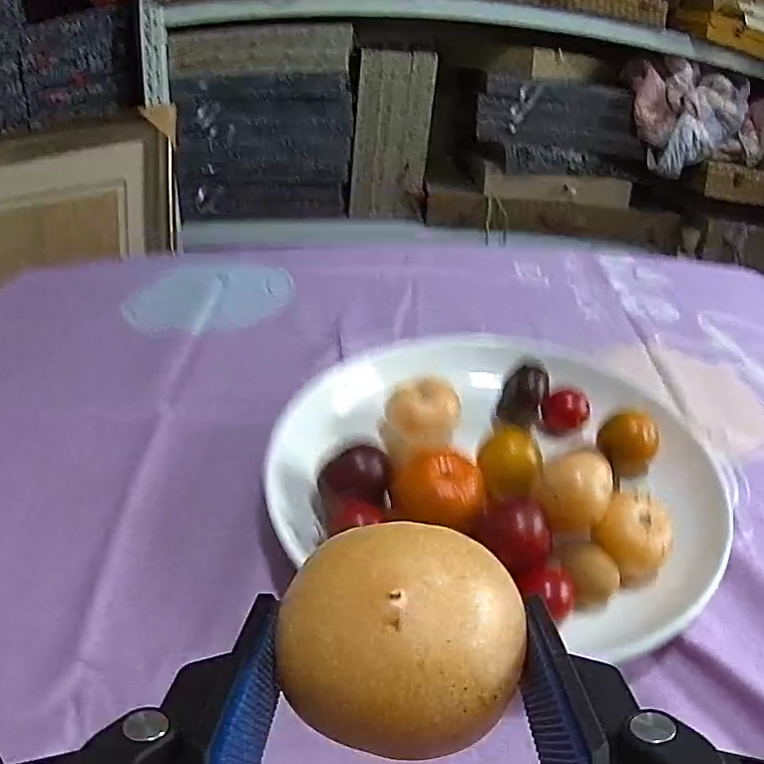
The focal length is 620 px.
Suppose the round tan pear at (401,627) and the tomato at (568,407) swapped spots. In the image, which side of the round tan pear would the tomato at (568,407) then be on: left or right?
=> Left.
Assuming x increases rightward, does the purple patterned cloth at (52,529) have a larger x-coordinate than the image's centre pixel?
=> No.
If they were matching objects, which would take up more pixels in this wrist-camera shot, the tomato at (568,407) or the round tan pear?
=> The round tan pear.
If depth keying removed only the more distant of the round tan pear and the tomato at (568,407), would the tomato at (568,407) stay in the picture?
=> No.
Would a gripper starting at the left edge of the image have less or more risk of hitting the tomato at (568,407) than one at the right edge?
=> Less.
